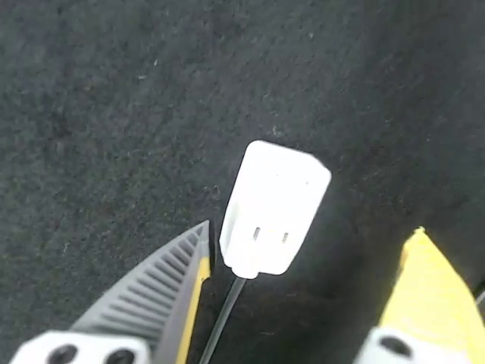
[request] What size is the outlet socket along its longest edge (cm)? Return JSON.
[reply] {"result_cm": 5.5}
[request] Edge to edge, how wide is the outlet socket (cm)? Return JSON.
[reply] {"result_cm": 3.4}
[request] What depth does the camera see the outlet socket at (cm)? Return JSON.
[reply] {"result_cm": 12.6}
